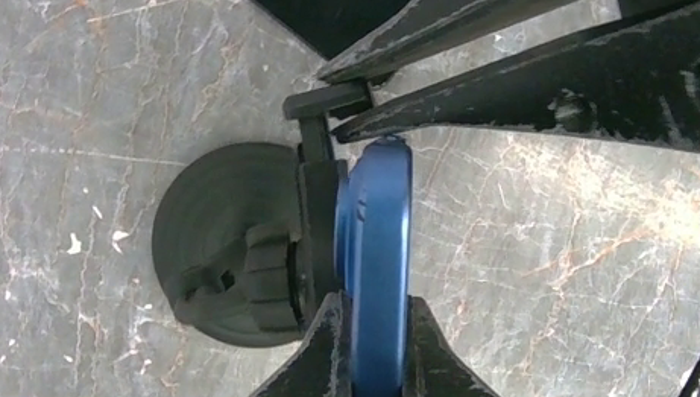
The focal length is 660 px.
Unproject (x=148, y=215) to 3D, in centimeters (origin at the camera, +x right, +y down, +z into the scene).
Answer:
(-11.0, 1.0, 36.9)

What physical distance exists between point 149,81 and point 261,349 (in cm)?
15.9

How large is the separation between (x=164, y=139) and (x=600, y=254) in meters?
0.25

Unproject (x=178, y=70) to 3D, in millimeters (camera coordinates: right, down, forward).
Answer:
(-92, -69, 366)

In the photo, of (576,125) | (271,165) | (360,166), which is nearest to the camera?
(360,166)

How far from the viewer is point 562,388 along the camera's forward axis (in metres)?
0.37

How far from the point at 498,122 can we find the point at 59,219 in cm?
30.3

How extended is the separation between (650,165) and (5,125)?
1.174 ft

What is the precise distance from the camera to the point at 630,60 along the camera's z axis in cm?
10.2

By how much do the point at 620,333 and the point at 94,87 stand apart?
0.33 meters

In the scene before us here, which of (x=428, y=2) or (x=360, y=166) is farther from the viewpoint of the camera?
(x=428, y=2)

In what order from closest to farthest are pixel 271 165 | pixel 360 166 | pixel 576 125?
pixel 360 166 < pixel 576 125 < pixel 271 165

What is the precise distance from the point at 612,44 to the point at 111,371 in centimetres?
34.2

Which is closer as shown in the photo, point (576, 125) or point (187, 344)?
point (576, 125)

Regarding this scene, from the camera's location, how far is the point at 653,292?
0.37m

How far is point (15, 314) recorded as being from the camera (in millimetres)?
372

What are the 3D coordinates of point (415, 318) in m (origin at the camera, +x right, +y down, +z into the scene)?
(0.013, 0.023, 0.124)

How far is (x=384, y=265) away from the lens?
91mm

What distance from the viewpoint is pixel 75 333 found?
37.2 centimetres

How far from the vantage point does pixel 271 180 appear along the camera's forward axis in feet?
1.14

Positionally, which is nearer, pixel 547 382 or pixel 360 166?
pixel 360 166

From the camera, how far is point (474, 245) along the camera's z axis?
368 mm

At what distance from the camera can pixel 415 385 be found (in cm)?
9.2
